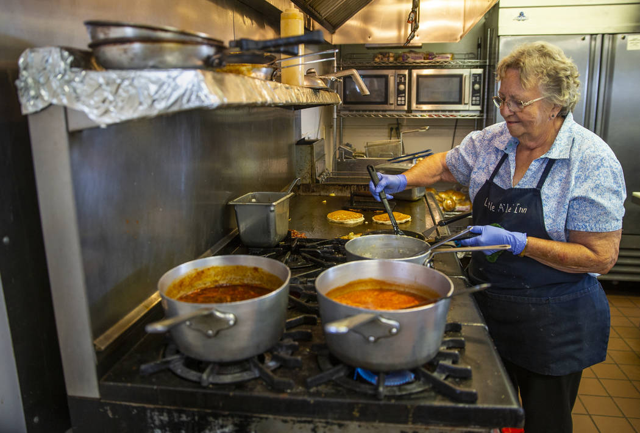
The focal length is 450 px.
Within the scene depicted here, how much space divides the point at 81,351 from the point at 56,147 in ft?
1.61

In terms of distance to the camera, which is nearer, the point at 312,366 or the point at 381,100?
the point at 312,366

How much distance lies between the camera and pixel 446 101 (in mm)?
4840

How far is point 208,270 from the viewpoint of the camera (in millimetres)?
1346

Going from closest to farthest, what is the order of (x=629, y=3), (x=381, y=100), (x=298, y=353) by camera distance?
(x=298, y=353)
(x=629, y=3)
(x=381, y=100)

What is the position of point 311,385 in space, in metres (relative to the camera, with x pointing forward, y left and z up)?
(1.05, 0.02, -0.39)

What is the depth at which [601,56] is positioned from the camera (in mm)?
4027

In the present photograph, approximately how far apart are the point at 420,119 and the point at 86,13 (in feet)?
16.5

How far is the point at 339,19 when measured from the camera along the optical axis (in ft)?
12.7

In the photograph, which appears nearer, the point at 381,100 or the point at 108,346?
the point at 108,346

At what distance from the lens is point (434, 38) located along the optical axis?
4.38 meters

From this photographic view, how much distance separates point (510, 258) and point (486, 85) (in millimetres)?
3526

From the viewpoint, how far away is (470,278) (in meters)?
2.09

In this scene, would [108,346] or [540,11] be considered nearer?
[108,346]

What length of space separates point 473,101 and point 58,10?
4.37 metres

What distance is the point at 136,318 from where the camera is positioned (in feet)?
4.23

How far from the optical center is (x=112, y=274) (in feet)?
3.94

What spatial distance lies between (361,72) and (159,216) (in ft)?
13.0

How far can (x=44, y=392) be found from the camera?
1.19 meters

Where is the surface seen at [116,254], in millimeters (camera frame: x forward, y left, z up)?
(1221, 550, -104)

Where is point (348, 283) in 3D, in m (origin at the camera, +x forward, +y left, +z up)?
(1.29, -0.08, -0.19)

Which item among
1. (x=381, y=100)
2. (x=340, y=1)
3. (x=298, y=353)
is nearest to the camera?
(x=298, y=353)

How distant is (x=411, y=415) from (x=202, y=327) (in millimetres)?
510
